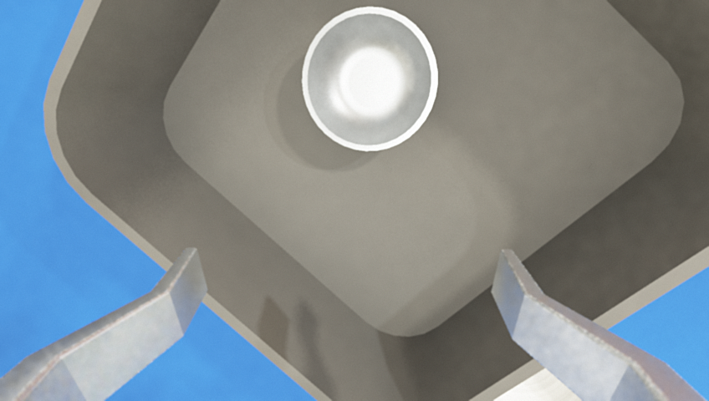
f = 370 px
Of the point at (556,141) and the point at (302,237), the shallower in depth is the point at (556,141).
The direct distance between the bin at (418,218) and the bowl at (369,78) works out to 4 in.
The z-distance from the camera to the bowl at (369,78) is 9 in.
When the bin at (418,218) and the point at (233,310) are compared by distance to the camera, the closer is the point at (233,310).
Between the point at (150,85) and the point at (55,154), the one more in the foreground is the point at (55,154).
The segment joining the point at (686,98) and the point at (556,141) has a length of 3 in.
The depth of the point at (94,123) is 9 in.
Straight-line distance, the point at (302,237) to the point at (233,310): 3 in.
